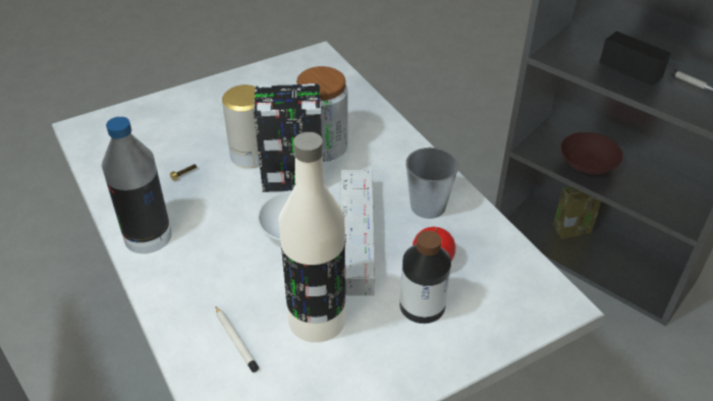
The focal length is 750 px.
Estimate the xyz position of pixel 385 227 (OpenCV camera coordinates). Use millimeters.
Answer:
(43, 40, 1115)

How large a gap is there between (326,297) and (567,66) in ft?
4.065

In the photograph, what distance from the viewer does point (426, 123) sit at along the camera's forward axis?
9.158 feet

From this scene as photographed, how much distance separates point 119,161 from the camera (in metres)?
0.967

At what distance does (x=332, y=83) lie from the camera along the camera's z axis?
3.751ft

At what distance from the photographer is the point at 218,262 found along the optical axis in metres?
1.063

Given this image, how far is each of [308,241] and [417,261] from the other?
6.29 inches

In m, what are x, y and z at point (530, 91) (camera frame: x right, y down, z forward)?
(0.473, -0.298, 2.058)

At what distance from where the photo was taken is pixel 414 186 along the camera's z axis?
108.8 cm

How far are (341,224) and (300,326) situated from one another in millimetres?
171

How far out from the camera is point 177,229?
3.640 feet

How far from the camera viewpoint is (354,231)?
41.63 inches

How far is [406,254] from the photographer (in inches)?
37.22

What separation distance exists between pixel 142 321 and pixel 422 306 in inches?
14.45

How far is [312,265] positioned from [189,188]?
0.387 metres

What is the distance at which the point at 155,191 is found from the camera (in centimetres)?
101.8

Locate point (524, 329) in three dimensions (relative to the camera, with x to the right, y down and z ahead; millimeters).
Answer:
(217, 167, 983)

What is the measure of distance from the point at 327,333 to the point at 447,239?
210 millimetres
